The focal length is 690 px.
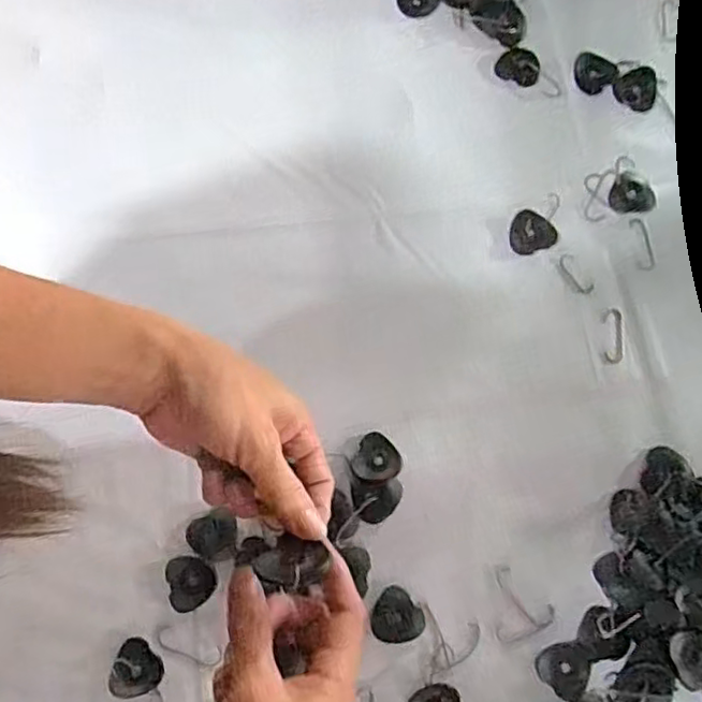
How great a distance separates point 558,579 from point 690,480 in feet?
0.387

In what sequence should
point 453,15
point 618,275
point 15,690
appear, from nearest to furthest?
point 15,690 < point 618,275 < point 453,15

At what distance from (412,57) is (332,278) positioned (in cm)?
21.0

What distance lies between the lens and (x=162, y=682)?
0.461 meters

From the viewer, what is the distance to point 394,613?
0.467m

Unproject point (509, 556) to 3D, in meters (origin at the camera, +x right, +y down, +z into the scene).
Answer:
(0.111, 0.144, 0.481)

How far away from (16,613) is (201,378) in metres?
0.270

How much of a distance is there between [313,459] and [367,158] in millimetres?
288

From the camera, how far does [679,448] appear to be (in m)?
0.496

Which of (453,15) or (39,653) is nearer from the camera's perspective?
(39,653)

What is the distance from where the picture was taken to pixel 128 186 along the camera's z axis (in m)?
0.556

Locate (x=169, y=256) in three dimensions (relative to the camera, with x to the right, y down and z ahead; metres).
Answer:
(-0.141, -0.074, 0.535)

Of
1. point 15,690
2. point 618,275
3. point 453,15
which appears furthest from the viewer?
point 453,15

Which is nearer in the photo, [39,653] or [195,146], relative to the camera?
[39,653]

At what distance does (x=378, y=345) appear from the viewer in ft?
1.708

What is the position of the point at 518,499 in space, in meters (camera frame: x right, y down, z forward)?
(0.120, 0.107, 0.493)

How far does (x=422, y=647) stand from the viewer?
466mm

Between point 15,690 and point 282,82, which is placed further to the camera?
point 282,82

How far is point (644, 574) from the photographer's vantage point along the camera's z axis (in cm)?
46.8

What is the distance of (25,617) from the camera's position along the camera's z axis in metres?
0.464

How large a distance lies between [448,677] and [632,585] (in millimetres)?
140

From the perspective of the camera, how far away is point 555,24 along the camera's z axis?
58.4 centimetres

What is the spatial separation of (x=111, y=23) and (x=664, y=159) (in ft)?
1.544
